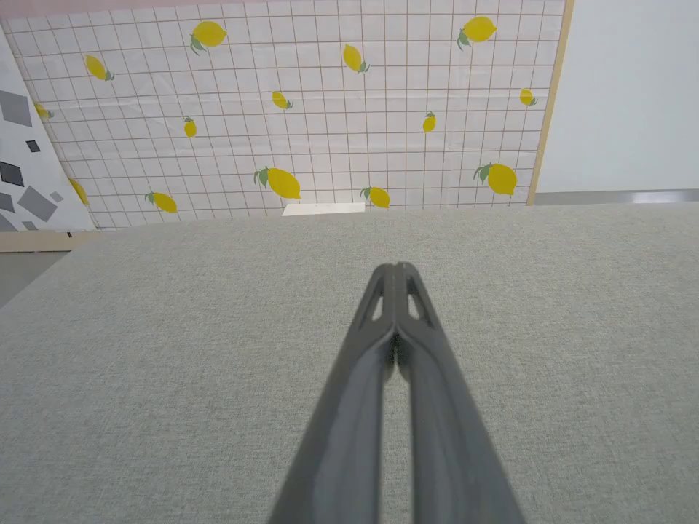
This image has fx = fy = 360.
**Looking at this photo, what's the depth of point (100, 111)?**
90.8 centimeters.

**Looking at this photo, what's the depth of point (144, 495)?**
20.9 centimeters.

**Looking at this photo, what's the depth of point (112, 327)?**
32.7 centimeters.

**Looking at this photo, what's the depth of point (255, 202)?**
103.2 centimeters.

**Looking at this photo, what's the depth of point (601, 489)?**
18.0 centimeters.

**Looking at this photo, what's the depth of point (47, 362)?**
30.1 centimeters.

